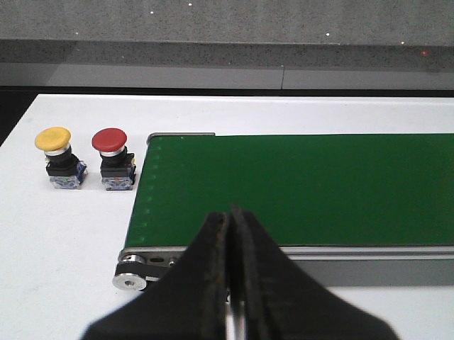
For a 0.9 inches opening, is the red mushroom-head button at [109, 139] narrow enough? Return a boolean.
false
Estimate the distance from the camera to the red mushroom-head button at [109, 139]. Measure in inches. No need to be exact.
16 inches
